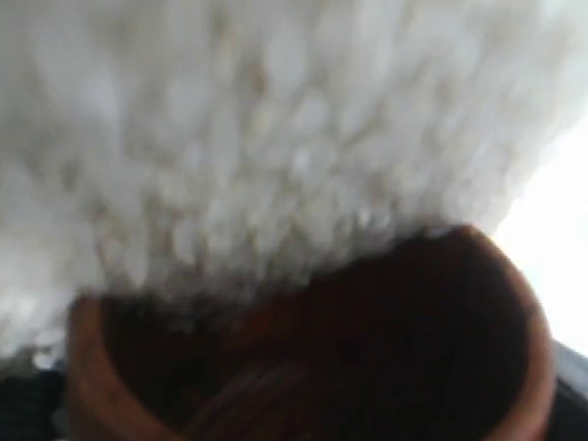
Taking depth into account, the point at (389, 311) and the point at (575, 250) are 11.2 inches apart.
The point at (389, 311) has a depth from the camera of 4.5 inches.
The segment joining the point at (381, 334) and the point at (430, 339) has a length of 0.5 inches.
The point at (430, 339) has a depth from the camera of 4.2 inches.
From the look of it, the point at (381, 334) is 4.6 inches from the camera.
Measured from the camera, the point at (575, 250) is 13.5 inches away.
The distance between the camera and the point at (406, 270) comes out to 4.4 inches.
